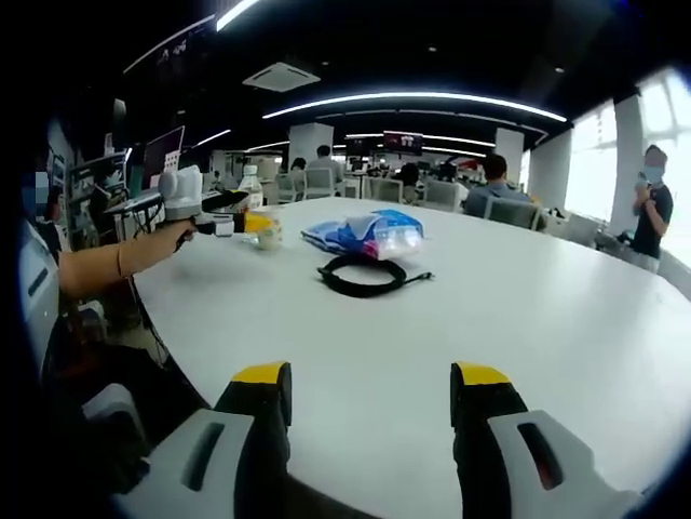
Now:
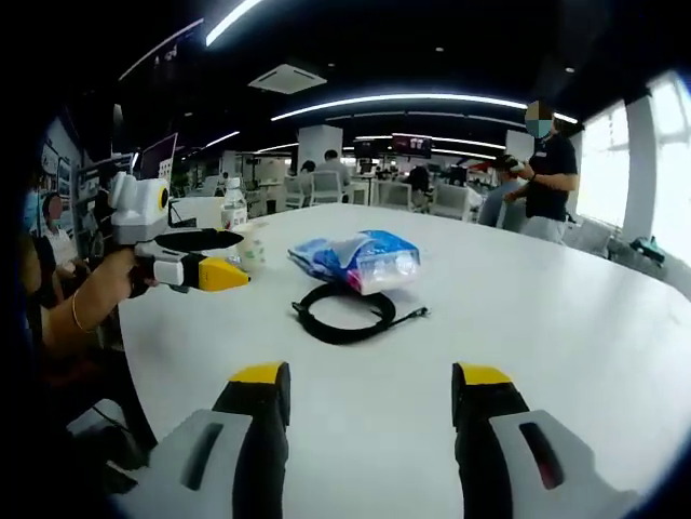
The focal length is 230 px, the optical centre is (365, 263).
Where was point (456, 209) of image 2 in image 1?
[445, 204]
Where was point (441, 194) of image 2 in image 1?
[431, 189]
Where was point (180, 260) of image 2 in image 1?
[232, 219]
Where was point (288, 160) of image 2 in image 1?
[279, 158]
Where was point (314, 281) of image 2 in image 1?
[330, 255]
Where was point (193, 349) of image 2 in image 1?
[226, 309]
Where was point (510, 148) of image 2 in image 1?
[499, 146]
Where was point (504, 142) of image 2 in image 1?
[494, 139]
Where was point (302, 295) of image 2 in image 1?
[324, 263]
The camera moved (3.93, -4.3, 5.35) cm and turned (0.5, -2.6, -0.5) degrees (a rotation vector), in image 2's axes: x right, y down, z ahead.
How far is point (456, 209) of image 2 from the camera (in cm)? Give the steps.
Match in image 1: (445, 204)
Lens distortion: small
Without the rotation = (445, 204) rotated by (-0.5, 2.6, 0.5) degrees = (457, 206)
Parallax in y = 206 - 209 = -3 px, too small to triangulate
Depth by eye ≈ 267.4 cm
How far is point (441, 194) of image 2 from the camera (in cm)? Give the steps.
Match in image 1: (431, 189)
Lens distortion: small
Without the rotation = (431, 189) rotated by (-0.5, 2.6, 0.5) degrees = (443, 191)
Parallax in y = 191 - 194 = -3 px, too small to triangulate
Depth by eye ≈ 274.7 cm
